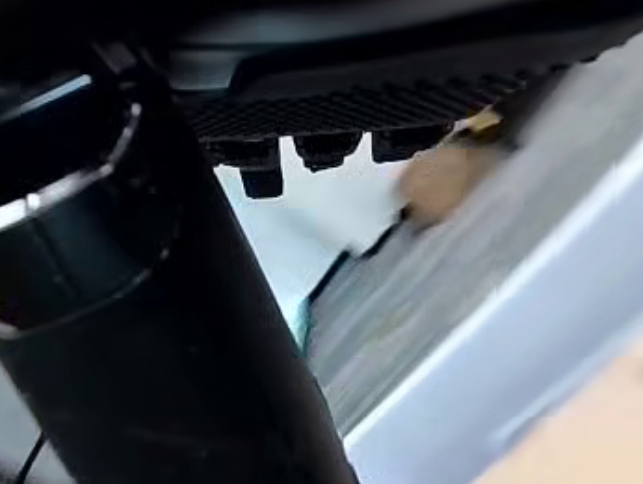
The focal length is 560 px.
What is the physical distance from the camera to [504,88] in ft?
0.232

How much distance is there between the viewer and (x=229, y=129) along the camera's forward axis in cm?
7.5

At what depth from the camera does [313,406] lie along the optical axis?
81 millimetres

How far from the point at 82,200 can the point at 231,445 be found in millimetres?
37

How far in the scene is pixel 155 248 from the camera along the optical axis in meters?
0.059

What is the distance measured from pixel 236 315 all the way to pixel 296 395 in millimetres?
16

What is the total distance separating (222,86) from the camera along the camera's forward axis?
62 millimetres

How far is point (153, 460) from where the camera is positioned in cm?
6.8

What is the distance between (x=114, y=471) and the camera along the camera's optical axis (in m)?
0.068

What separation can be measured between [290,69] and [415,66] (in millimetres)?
13

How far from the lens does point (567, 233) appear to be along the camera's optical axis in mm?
374

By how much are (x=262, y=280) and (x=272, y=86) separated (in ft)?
0.084

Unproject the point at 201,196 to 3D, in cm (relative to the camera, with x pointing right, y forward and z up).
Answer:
(-1.4, 6.4, 0.5)

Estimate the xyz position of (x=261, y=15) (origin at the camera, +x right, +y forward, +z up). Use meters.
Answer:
(-0.006, 0.054, 0.021)

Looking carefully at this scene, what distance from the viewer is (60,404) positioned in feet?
0.207

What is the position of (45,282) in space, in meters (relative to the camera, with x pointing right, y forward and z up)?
(-0.029, 0.056, -0.004)
